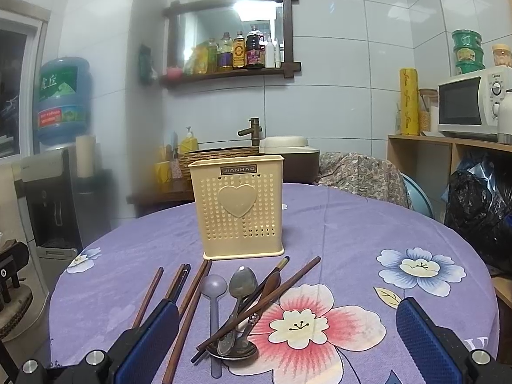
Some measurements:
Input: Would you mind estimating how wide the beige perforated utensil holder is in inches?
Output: 5.2
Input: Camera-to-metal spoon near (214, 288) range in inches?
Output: 12.9
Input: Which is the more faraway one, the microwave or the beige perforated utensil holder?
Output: microwave
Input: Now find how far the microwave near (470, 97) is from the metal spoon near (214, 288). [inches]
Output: 41.5
